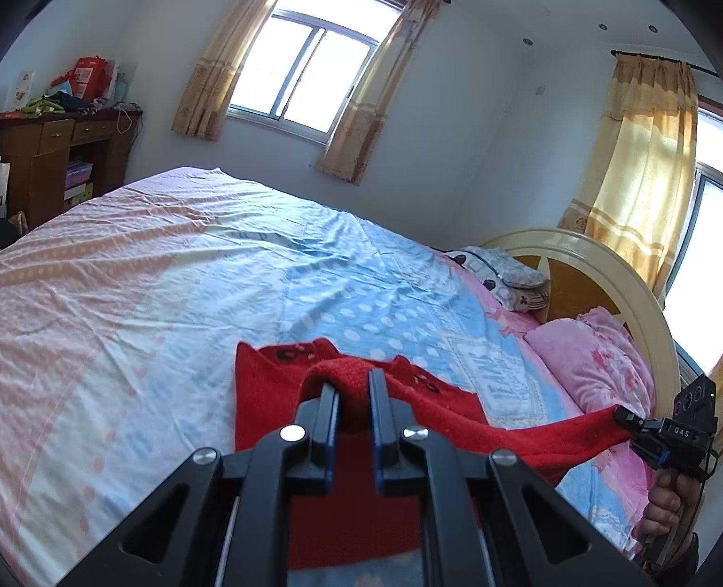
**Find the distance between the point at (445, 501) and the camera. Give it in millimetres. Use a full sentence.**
The distance between the lens and the point at (445, 501) is 51 mm.

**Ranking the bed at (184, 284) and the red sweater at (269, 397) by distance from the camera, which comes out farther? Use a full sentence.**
Comparing the red sweater at (269, 397) and the bed at (184, 284), the more distant object is the bed.

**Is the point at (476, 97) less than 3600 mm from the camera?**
yes

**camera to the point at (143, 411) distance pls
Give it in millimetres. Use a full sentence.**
The distance from the camera to the point at (143, 411) is 208 mm.

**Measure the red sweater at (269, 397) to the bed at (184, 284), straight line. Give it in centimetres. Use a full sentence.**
The segment joining the red sweater at (269, 397) and the bed at (184, 284) has a length of 26.5 cm.

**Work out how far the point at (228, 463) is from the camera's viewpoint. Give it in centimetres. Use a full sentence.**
In this image, the depth of the point at (228, 463) is roughly 6.6 cm.

